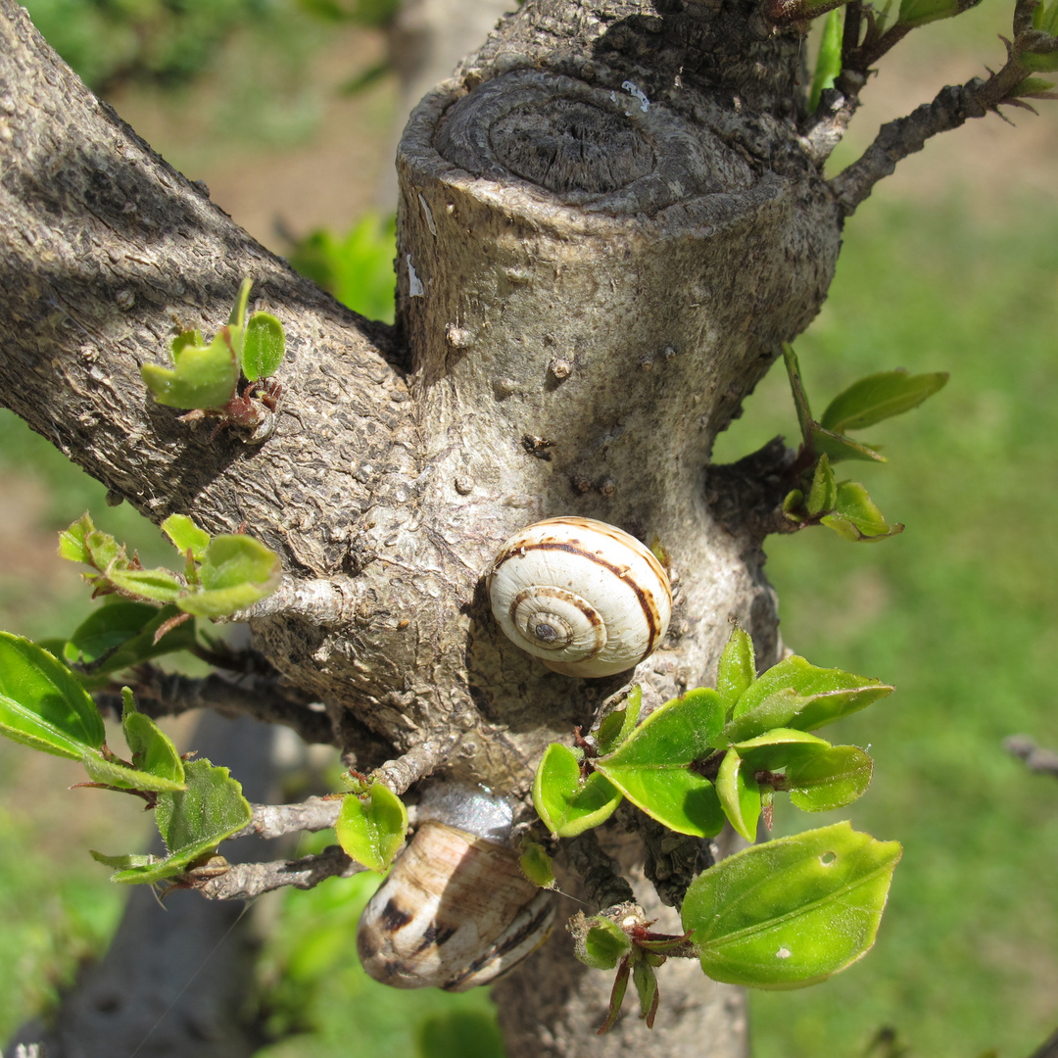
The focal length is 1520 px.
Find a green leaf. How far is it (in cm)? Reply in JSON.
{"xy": [791, 907], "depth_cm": 12.1}
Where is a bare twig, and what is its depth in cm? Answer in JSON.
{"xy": [224, 698], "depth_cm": 15.9}
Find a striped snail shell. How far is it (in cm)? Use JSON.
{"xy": [454, 901], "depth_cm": 14.1}
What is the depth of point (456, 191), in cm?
13.0
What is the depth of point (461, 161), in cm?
13.2
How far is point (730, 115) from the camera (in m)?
0.140
